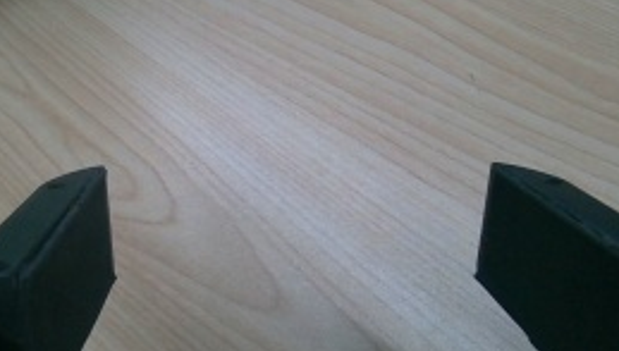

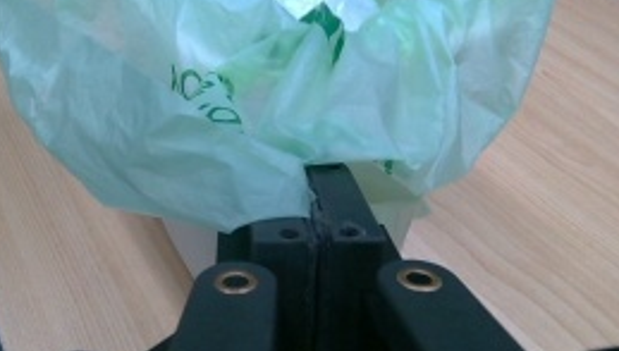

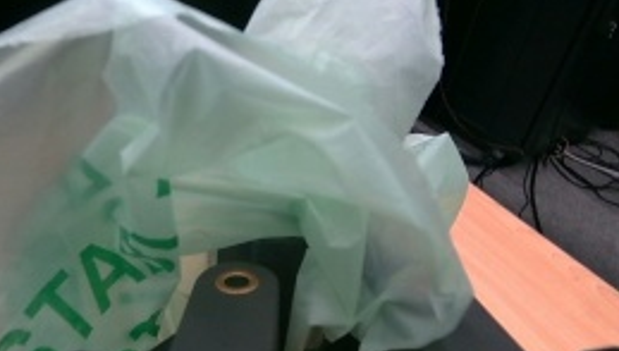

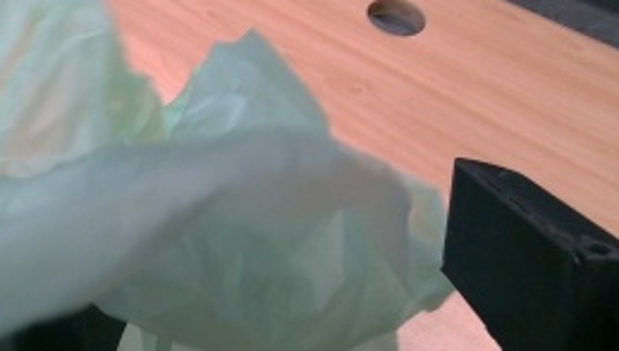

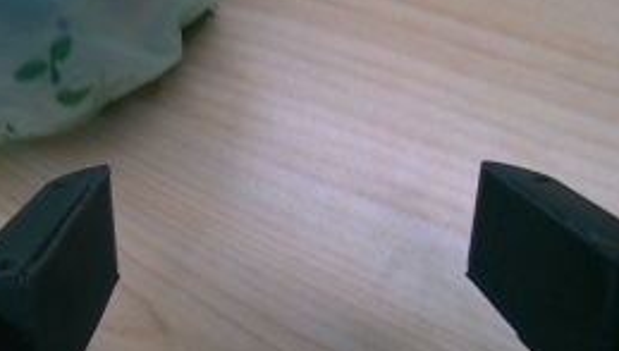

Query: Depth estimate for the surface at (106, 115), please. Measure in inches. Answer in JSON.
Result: {"value_in": 6.0}
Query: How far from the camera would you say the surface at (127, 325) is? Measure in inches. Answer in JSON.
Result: {"value_in": 5.0}
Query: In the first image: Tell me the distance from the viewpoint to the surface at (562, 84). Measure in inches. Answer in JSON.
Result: {"value_in": 7.1}
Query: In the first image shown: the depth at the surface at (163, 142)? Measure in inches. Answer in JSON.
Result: {"value_in": 6.0}
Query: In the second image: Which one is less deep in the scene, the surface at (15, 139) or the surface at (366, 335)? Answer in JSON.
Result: {"value": "surface at (366, 335)"}
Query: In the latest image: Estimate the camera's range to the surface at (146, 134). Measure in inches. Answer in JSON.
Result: {"value_in": 5.9}
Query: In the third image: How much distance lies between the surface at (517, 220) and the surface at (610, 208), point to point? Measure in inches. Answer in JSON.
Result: {"value_in": 53.6}
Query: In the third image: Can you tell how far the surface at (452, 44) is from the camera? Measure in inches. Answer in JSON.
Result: {"value_in": 65.1}
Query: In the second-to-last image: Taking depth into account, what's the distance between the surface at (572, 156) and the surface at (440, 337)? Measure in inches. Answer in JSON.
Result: {"value_in": 6.9}
